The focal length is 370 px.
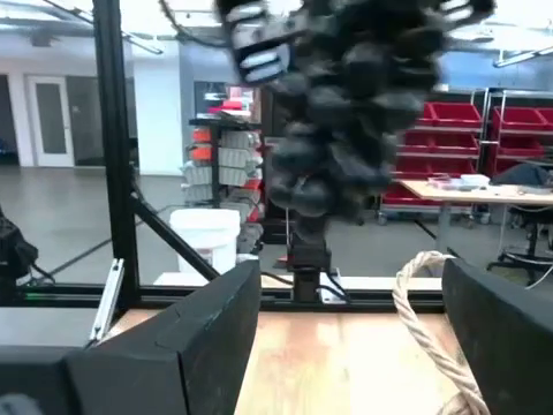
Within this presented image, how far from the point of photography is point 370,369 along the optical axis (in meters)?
0.56

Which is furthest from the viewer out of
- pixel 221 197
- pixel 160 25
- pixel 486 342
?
pixel 160 25

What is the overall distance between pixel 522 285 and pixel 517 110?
2228 millimetres

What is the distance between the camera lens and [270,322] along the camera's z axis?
0.71 metres

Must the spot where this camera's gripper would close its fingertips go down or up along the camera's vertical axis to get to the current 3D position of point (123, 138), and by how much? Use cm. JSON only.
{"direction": "up", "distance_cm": 14.1}

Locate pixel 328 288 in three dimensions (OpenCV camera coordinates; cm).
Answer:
(10.8, 16.5, 75.0)

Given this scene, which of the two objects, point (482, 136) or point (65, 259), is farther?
point (482, 136)

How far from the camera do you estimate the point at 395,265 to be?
9.779ft

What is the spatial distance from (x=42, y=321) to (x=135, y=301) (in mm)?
1875

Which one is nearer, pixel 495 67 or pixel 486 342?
pixel 486 342

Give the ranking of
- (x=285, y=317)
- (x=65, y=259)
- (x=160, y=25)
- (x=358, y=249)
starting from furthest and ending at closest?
1. (x=160, y=25)
2. (x=358, y=249)
3. (x=65, y=259)
4. (x=285, y=317)

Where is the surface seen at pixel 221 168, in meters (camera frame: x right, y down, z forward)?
(-0.361, -0.261, 2.571)

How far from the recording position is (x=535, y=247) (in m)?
2.87

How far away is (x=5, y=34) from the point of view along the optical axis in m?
4.95

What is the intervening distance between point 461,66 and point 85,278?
14.513 ft

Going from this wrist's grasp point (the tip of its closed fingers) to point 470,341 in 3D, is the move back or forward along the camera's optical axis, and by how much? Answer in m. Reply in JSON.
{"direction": "back", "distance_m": 0.022}

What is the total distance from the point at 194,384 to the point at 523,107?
4.84 meters

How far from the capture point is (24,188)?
5266 millimetres

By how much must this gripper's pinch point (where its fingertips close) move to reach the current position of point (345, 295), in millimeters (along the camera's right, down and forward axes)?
(119, 161, 640)

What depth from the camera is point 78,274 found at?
2718mm

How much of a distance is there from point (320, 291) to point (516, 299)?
0.71 m

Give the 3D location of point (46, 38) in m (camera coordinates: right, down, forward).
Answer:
(-2.869, -2.124, 4.968)

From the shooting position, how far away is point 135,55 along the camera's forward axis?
516.2 cm

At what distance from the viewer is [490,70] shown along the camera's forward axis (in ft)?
13.79

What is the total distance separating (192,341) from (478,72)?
5096 mm

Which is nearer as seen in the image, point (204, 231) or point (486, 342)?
point (486, 342)

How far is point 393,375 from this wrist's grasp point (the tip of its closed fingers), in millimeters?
526
